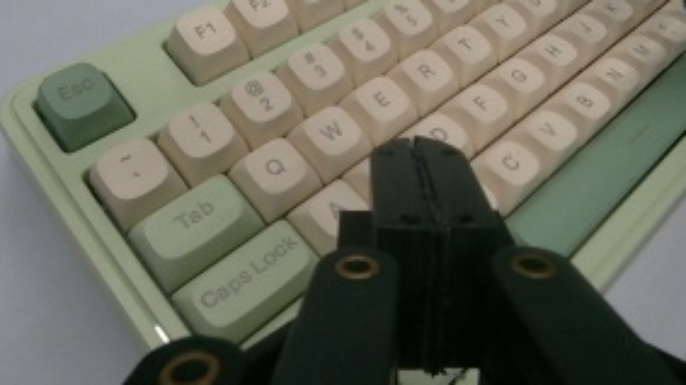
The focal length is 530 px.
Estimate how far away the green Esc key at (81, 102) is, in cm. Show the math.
Physical span: about 1.9 cm
Endpoints: (44, 122), (112, 86)
Apparent span = sqrt((112 - 44)^2 + (122 - 86)^2) = 77 px
Depth = focal length * physical span / apparent span = 530 * 1.9 / 77 = 13.1 cm
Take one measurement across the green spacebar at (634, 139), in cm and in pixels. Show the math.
Physical span: about 1.8 cm
Endpoints: (614, 119), (657, 161)
Apparent span = sqrt((657 - 614)^2 + (161 - 119)^2) = 60 px
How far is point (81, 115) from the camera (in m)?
0.130
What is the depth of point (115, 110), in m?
0.136
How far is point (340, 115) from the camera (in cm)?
14.7
